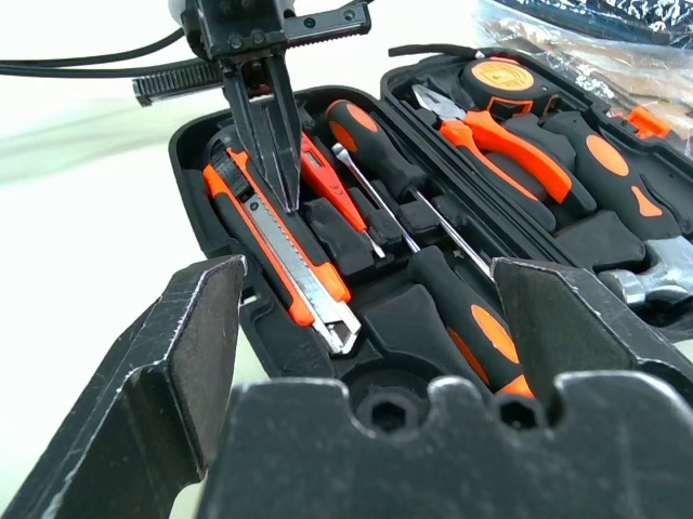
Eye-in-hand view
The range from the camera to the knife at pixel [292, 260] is 208 millimetres.
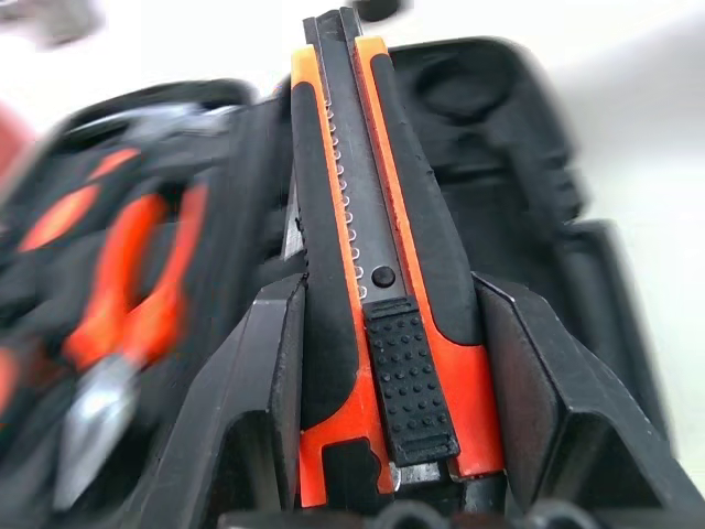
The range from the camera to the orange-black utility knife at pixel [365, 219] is 103 millimetres.
